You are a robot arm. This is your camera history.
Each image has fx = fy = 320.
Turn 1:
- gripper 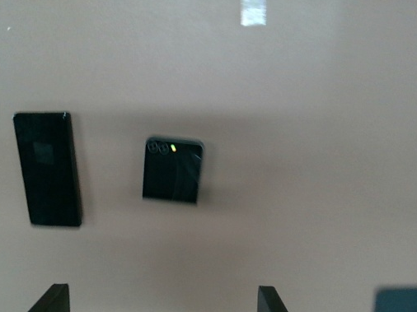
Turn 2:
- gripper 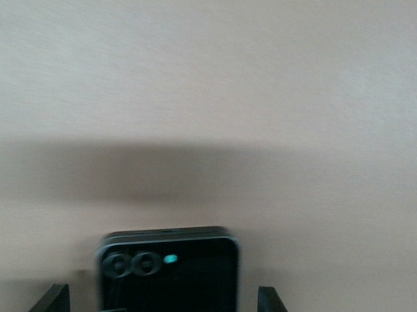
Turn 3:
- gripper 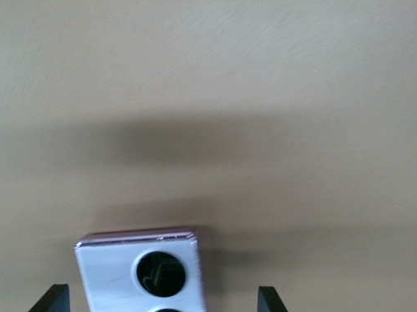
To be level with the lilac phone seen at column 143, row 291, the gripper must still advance 28 millimetres.
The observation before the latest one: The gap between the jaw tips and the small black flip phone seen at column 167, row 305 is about 16 millimetres.
